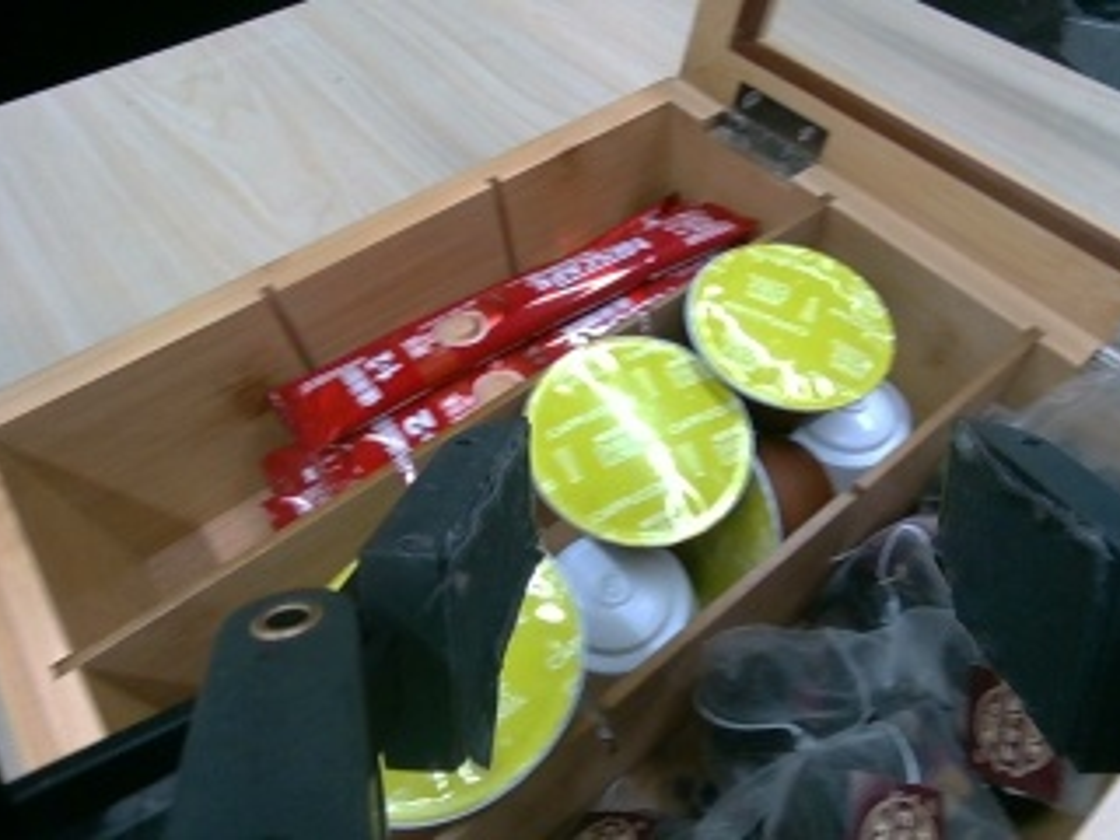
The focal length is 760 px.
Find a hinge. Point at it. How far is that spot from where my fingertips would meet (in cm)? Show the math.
Where the fingertips would meet: at (730, 464), depth: about 11.2 cm
Hinge: at (757, 127), depth: about 24.3 cm
Ahead = object depth - fingertip depth = 24.3 - 11.2 = 13.1 cm
Right of the fingertips: about 1.9 cm
Down from the fingertips: about -10.0 cm
Total distance = sqrt(ahead^2 + right^2 + down^2) = sqrt(13.1^2 + 1.9^2 + (-10.0)^2) = 16.6 cm
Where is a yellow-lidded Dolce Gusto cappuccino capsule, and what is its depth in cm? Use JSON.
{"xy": [642, 432], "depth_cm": 17.5}
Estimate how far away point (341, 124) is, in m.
0.368
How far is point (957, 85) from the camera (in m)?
0.396
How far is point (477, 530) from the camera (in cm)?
7.6
